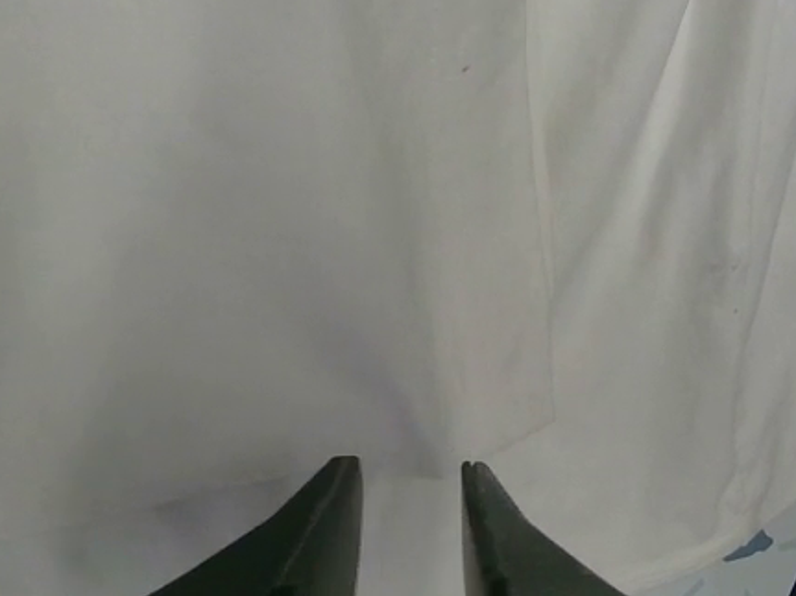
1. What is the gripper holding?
The gripper doesn't appear to be holding anything; its jaws are open.
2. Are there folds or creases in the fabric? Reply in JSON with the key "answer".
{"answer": "yes"}
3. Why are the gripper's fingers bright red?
They aren't red; they're dark grey.
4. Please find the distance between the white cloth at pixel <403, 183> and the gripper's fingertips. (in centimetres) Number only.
6.3
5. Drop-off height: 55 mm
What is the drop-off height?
55 mm
